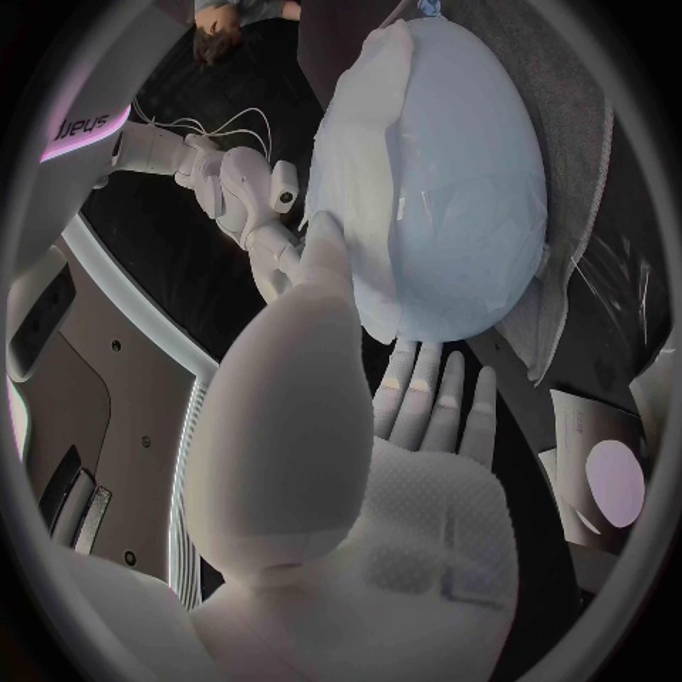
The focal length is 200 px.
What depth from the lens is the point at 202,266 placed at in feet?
2.970

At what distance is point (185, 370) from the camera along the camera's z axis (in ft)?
3.667

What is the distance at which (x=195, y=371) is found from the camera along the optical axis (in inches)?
47.25

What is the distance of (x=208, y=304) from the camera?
1077 millimetres

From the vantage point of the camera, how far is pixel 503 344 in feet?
0.744
